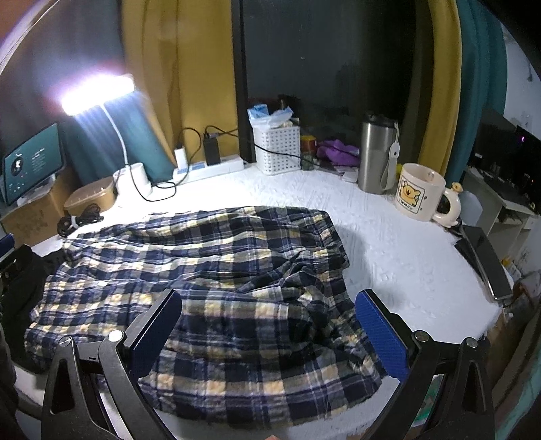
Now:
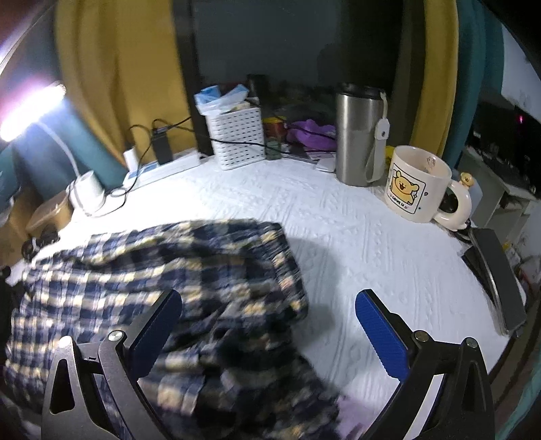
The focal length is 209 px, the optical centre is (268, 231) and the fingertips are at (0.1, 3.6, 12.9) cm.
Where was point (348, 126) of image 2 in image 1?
[369, 146]
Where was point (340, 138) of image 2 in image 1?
[363, 156]
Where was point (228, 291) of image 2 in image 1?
[290, 253]
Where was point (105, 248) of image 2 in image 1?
[173, 222]
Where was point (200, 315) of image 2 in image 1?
[272, 266]
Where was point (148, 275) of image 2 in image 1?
[218, 243]
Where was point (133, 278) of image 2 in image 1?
[202, 246]
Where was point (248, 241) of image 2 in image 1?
[303, 221]
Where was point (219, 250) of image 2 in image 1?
[281, 226]
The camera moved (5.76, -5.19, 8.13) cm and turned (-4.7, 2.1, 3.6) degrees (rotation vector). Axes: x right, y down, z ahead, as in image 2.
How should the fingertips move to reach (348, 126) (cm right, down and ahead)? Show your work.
Match in image 1: (369, 146)
Lens distortion: too large to triangulate
Depth by eye: about 25.7 cm
Right of the camera: about 11.4 cm
Down from the camera: about -15.1 cm
Offset = (right, down, depth) - fingertips = (11.4, -15.1, 25.7) - (0.1, 3.6, 12.9) = (11.3, -18.7, 12.8) cm
Between the fingers? no
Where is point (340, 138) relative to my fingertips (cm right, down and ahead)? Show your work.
Match in image 1: (363, 156)
Lens distortion: too large to triangulate
Depth by eye: about 28.5 cm
Right of the camera: about 11.0 cm
Down from the camera: about -14.2 cm
Offset = (right, down, depth) - fingertips = (11.0, -14.2, 28.5) - (0.1, 3.6, 12.9) = (10.9, -17.8, 15.6) cm
Between the fingers? no
